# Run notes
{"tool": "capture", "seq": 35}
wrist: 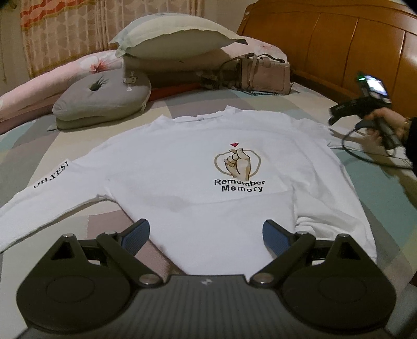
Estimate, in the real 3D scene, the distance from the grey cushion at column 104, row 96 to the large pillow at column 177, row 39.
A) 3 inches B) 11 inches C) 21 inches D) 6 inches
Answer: B) 11 inches
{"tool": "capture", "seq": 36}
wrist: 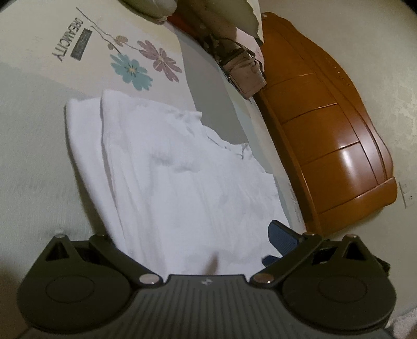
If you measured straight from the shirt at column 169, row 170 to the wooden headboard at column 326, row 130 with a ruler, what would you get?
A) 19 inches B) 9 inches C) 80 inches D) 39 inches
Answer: D) 39 inches
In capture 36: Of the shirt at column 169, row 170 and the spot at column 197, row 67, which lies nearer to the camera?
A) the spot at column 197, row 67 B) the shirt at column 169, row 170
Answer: B) the shirt at column 169, row 170
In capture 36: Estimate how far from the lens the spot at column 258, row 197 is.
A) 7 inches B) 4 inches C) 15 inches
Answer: C) 15 inches
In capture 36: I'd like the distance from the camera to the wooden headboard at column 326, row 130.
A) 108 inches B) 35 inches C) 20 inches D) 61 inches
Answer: B) 35 inches
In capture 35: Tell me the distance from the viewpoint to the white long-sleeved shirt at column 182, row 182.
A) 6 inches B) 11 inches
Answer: B) 11 inches
